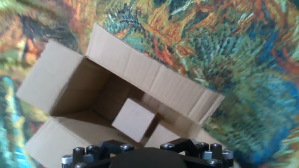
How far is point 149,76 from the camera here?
285 mm

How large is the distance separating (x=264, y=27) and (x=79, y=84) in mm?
369

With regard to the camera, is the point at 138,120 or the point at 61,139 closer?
the point at 61,139

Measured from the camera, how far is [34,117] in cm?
47.7

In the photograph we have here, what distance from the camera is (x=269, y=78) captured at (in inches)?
16.32

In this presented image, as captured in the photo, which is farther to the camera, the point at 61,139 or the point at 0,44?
the point at 0,44

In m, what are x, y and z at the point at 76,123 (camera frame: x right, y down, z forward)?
(-0.123, 0.068, 0.347)

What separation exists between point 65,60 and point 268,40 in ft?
1.235

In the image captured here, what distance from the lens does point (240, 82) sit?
1.386 feet

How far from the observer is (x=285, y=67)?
0.412m

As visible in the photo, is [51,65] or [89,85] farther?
[89,85]

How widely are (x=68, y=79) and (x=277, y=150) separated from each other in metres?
0.398

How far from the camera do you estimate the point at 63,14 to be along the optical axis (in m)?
0.484

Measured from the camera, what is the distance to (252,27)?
42.5 cm

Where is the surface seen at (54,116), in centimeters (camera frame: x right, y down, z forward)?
(-15.1, 5.3, 33.2)

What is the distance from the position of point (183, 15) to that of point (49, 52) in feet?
0.898

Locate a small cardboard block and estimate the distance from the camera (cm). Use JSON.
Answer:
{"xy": [134, 120], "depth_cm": 38.2}

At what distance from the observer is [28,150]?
0.304m
